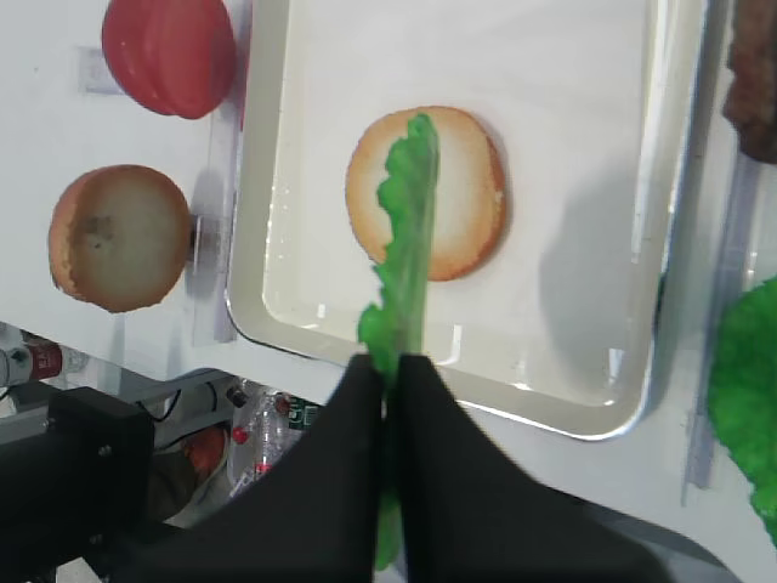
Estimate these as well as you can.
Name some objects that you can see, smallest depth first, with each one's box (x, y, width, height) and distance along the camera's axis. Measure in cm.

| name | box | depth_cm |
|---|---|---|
| clear plastic holder | [681, 2, 96, 501] | 27.1 |
| white tray | [227, 0, 478, 440] | 29.8 |
| bread bun | [346, 106, 160, 175] | 31.0 |
| red tomato slice | [102, 0, 72, 115] | 32.8 |
| red tomato slice | [143, 0, 94, 119] | 35.0 |
| bread bun | [49, 165, 142, 147] | 36.6 |
| clear plastic holder | [75, 0, 178, 346] | 41.9 |
| plastic bottle | [0, 341, 87, 45] | 101.6 |
| plastic bottle | [253, 394, 35, 83] | 117.2 |
| plastic bottle | [232, 392, 40, 54] | 120.9 |

